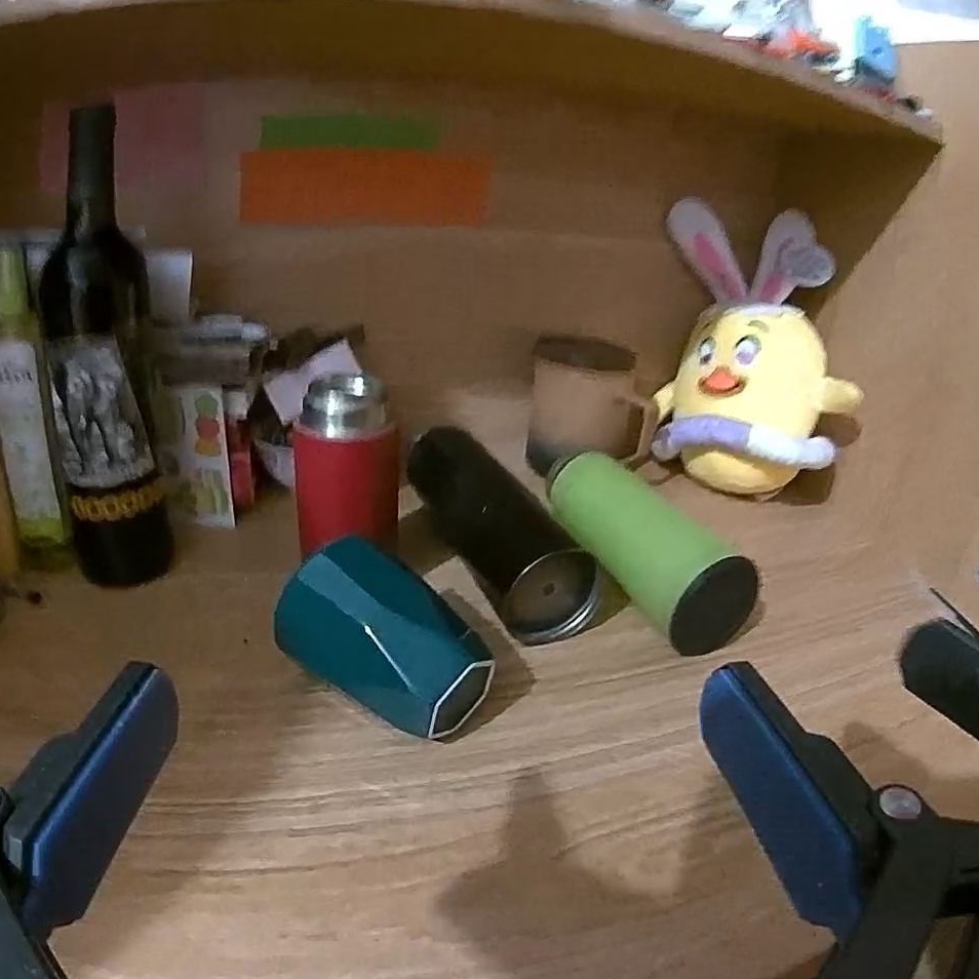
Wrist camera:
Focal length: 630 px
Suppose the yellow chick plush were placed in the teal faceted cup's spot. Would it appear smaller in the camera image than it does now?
no
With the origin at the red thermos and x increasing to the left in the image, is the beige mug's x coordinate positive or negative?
negative
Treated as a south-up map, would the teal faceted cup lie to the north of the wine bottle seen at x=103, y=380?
yes
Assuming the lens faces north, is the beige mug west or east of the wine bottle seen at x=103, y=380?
east
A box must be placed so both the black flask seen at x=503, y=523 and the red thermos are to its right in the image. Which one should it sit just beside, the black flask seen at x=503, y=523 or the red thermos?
the red thermos
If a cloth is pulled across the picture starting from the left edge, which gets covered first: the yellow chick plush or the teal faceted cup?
the teal faceted cup
